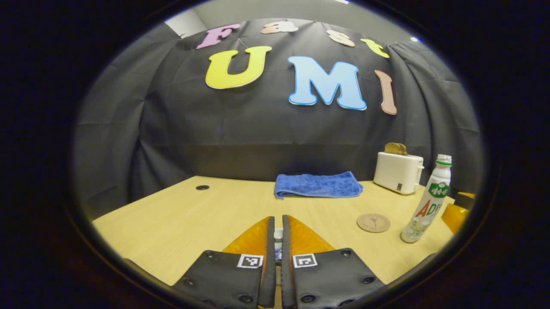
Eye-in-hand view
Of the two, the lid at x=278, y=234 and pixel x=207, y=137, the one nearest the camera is the lid at x=278, y=234.
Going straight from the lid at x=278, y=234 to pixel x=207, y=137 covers 0.595 metres.
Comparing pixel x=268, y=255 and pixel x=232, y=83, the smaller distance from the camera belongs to pixel x=268, y=255.
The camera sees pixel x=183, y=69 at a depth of 0.514 metres.
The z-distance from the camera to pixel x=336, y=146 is 0.554 metres.
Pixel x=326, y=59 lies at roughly 0.495 metres from the camera.
